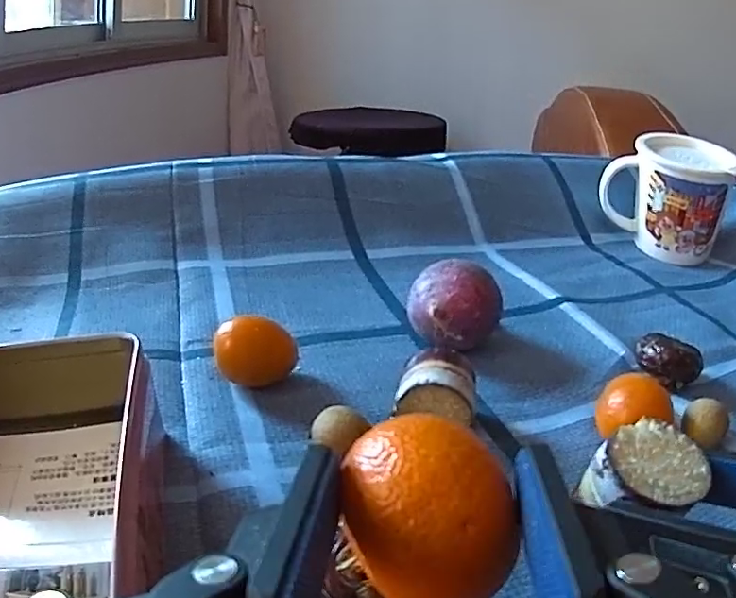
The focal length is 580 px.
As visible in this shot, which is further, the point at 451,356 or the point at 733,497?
the point at 451,356

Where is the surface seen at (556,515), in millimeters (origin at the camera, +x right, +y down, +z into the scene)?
(32, 37, 91)

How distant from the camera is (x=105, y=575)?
0.172 meters

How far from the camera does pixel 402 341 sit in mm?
328

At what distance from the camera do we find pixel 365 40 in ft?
7.961

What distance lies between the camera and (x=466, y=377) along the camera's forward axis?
0.246 m

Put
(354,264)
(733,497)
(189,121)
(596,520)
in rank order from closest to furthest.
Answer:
(596,520) → (733,497) → (354,264) → (189,121)

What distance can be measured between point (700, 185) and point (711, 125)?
2316 millimetres

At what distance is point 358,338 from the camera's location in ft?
1.078

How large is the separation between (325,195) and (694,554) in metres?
0.390

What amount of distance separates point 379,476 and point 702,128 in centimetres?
272.1

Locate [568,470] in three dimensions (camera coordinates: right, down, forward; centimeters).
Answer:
(8.5, 7.4, 23.0)

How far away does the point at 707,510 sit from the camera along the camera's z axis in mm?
190

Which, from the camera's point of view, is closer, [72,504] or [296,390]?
[72,504]

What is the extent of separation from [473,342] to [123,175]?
309 mm

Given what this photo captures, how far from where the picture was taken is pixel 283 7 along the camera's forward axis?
7.928 ft

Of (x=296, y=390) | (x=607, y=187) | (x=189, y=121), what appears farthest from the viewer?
(x=189, y=121)

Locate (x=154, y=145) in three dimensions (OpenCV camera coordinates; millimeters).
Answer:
(-768, -545, 1913)

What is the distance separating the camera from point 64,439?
0.773 feet

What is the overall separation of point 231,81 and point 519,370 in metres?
2.371

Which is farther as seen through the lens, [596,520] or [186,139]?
[186,139]

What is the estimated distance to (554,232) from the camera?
48.8 cm

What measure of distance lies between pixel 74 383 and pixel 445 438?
189 mm
